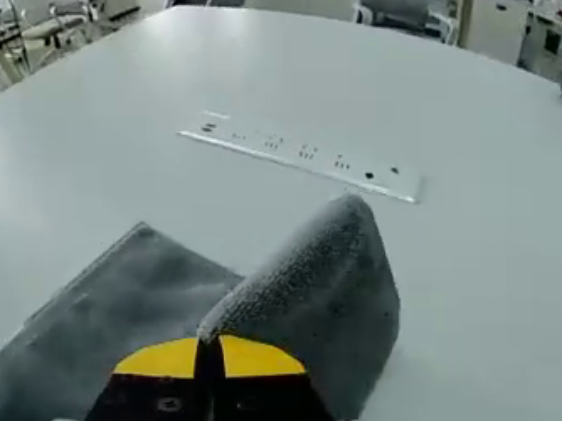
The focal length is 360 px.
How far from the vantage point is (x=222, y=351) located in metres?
0.105

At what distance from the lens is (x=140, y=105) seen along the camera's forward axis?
0.465 metres

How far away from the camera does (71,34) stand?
102.66 inches

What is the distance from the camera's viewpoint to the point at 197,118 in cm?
44.2

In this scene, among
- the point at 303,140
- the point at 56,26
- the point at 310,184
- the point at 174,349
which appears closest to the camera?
the point at 174,349

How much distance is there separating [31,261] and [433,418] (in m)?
0.352

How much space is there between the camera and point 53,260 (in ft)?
0.881

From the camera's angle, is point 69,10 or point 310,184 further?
point 69,10

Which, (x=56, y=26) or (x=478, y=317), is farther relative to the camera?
(x=56, y=26)

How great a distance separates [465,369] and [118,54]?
756 millimetres

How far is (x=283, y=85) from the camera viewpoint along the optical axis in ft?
1.694

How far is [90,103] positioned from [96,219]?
0.266 meters

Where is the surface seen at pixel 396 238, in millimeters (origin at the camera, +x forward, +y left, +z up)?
(314, -106, -26)

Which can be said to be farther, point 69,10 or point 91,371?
point 69,10

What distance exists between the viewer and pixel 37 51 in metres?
2.327

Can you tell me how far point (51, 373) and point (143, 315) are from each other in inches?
3.34

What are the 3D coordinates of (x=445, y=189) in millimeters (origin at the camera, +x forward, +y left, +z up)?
(365, -183, 19)

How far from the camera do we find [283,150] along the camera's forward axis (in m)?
0.398

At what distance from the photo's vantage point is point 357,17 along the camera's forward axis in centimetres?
178.9

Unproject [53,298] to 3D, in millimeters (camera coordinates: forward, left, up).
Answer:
(242, 181, -77)

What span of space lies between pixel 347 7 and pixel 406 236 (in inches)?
91.89

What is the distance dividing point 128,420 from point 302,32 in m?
0.782

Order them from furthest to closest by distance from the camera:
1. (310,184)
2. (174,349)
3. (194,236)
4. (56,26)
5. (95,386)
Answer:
(56,26) > (310,184) > (194,236) > (95,386) > (174,349)
